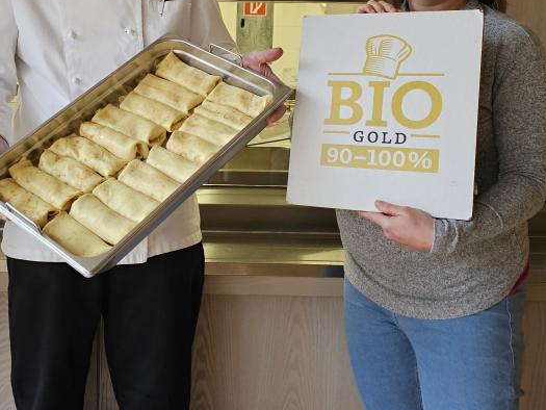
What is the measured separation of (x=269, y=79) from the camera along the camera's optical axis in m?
1.34

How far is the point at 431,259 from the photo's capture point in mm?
1371

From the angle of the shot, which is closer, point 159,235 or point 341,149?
point 341,149

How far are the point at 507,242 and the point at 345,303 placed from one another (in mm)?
347

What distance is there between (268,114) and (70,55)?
487mm

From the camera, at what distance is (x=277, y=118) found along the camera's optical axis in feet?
4.39

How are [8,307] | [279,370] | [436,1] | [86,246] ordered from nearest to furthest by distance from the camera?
[86,246] < [436,1] < [8,307] < [279,370]

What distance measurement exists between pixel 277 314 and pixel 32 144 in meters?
0.85

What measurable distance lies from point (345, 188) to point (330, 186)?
3 cm

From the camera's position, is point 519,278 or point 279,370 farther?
point 279,370

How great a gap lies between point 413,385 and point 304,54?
0.70 meters

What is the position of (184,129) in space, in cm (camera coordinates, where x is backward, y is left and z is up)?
(-130, 16, 13)

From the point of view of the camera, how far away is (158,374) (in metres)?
1.61

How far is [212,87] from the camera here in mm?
1364

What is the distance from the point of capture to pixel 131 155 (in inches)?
51.3

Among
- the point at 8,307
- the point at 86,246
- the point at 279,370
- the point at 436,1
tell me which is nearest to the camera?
the point at 86,246

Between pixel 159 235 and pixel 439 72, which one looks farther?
pixel 159 235

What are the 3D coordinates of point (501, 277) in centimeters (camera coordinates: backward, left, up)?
(-138, -39, -12)

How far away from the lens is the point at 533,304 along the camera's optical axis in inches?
77.4

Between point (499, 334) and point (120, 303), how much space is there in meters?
0.73

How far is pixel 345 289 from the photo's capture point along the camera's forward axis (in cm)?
158

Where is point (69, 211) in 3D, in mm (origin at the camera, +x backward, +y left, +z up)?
(-1213, 343, -12)

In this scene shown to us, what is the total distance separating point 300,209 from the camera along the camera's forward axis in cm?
215
